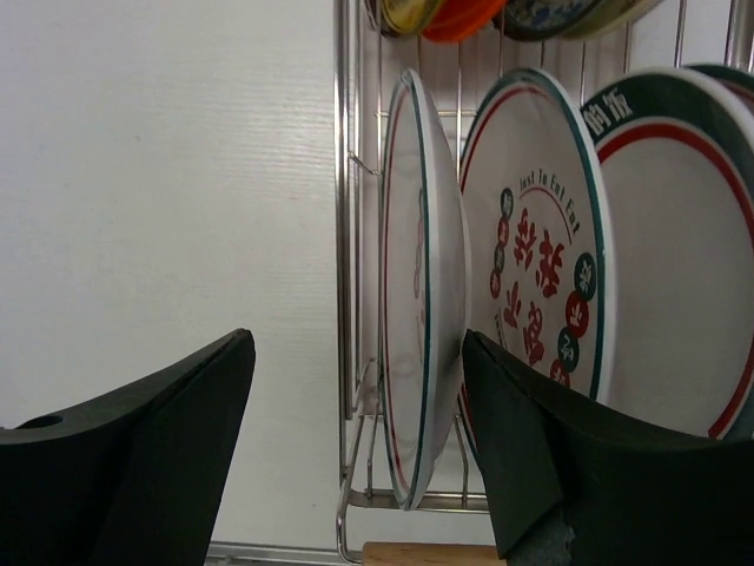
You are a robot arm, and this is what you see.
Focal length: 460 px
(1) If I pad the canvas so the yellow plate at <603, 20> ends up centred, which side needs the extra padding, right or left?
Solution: right
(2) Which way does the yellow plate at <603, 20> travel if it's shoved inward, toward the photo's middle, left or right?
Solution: left
